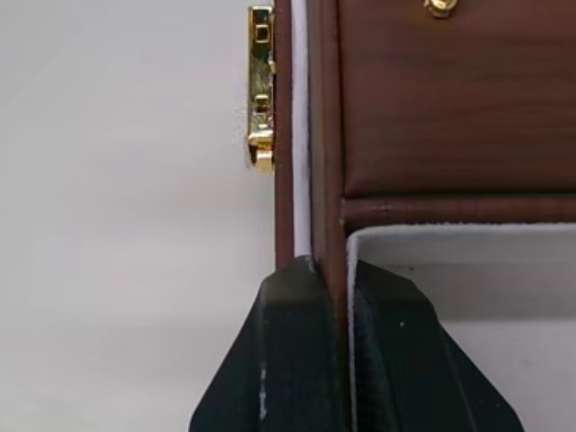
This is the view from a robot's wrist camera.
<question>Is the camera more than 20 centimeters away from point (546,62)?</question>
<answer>no</answer>
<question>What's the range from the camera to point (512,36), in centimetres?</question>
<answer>~9.7 centimeters</answer>
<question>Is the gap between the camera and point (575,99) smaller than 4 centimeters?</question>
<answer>no</answer>
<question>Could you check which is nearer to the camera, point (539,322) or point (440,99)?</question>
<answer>point (440,99)</answer>
